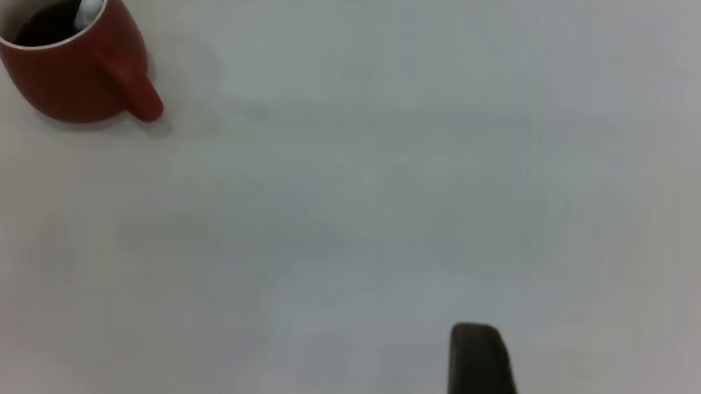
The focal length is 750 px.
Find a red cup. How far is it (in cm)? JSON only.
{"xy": [88, 77], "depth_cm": 53.2}
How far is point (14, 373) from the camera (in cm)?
47.3
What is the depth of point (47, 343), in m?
0.482
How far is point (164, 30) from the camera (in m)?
0.606
